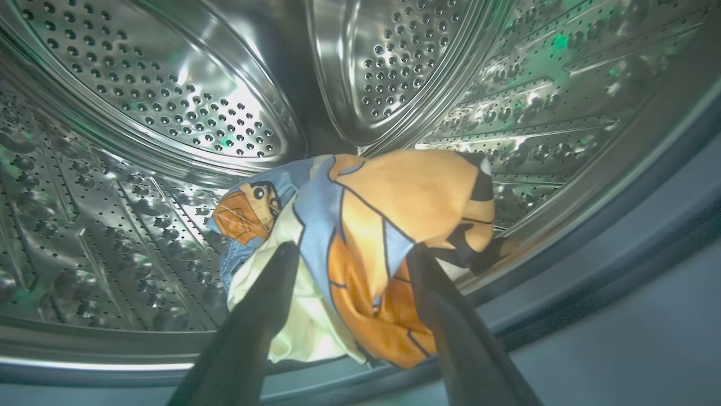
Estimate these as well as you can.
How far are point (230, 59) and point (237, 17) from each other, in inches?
Around 1.7 inches.

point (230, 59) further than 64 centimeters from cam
No.

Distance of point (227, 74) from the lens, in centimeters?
Around 27.9 centimeters.

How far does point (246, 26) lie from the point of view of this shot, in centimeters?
Around 24.5 centimeters.

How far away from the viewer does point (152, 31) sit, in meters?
Around 0.237 meters.

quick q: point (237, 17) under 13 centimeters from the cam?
No.

